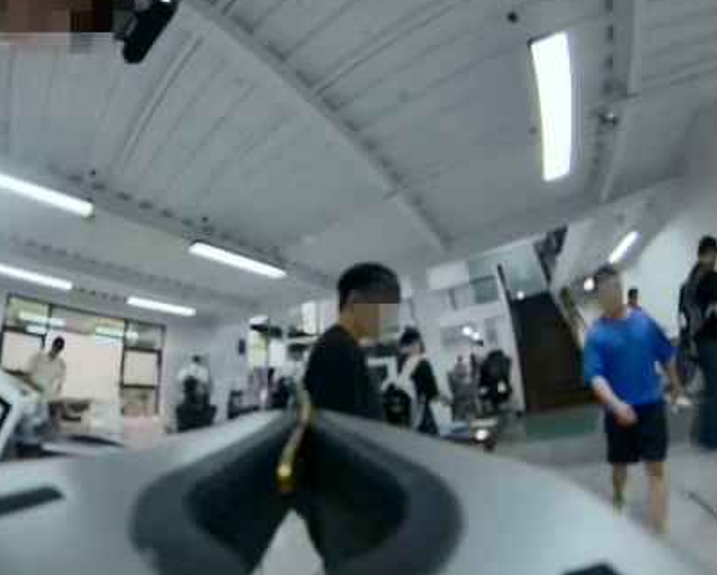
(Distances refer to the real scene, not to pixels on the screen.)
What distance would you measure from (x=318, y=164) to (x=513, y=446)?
368.7cm

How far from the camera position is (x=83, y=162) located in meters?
1.399

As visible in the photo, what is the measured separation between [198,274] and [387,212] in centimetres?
306.7

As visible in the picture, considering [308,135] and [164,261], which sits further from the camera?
[164,261]

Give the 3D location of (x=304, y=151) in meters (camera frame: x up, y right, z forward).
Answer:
(1.082, -0.399, 1.965)

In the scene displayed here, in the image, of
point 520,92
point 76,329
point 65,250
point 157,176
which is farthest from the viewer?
point 76,329

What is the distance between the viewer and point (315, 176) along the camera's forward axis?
226.2cm

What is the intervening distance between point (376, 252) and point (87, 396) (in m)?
6.305

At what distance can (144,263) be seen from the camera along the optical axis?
3216 mm

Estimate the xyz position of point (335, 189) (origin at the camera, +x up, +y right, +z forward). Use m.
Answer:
(0.934, -0.204, 2.471)

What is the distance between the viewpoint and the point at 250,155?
187.8 cm

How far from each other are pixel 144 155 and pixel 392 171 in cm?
211.7

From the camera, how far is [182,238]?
8.075ft

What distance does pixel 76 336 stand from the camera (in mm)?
3678

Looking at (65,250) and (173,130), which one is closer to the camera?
(173,130)

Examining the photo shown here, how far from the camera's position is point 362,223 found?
3.111m

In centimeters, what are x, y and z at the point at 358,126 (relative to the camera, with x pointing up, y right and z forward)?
(117.2, 3.4, 180.8)

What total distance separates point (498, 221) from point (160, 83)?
3.783 meters

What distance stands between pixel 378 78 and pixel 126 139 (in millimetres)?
1873

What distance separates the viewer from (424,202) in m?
2.848

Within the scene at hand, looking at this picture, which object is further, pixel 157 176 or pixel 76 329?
pixel 76 329

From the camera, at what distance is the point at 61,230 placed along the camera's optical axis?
2.043 meters

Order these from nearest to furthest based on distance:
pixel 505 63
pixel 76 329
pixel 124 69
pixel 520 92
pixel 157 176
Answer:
pixel 124 69 < pixel 505 63 < pixel 520 92 < pixel 157 176 < pixel 76 329
